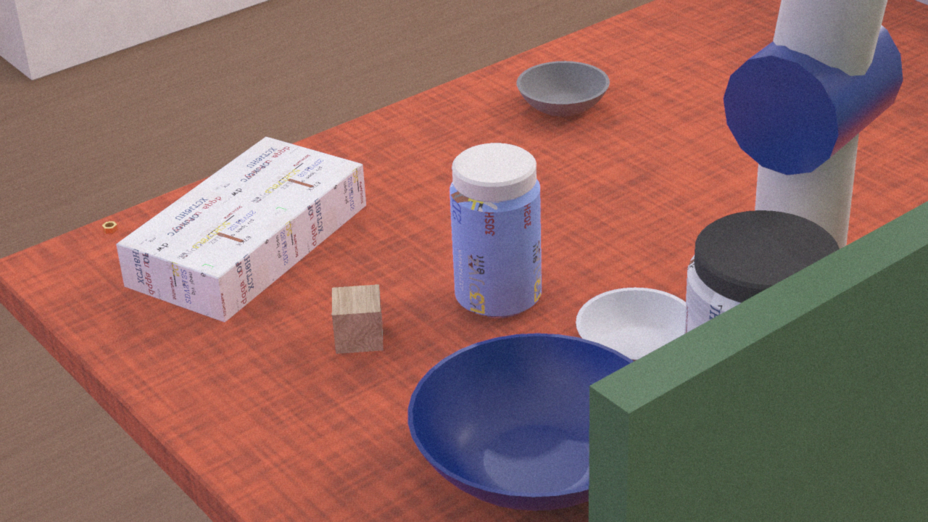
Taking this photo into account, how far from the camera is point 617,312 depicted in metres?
1.072

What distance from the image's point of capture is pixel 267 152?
121.4cm

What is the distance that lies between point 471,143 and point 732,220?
1.293 feet

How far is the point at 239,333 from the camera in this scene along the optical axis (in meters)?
1.084

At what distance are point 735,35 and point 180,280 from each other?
1.968 feet

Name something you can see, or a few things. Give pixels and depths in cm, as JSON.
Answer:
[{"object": "bowl", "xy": [512, 417], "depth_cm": 99.0}, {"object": "block", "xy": [357, 319], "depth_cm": 104.6}]

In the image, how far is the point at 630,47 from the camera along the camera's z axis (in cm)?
142.5

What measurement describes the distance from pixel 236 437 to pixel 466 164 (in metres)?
0.233

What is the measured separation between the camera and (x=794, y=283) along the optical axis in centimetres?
59.7

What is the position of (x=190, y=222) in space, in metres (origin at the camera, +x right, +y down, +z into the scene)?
(-0.196, -0.027, 1.134)

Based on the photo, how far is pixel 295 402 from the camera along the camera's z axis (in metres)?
1.019

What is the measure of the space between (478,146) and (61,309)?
318mm

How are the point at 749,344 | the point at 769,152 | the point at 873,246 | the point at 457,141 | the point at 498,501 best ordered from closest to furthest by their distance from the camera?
the point at 749,344 < the point at 873,246 < the point at 498,501 < the point at 769,152 < the point at 457,141

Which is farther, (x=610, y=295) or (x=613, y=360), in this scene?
(x=610, y=295)

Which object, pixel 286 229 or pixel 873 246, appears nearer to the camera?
pixel 873 246

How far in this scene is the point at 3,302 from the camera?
1.169 m

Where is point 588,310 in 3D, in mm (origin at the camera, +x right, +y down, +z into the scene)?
(83, 33, 1060)

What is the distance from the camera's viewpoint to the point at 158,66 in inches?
113.10
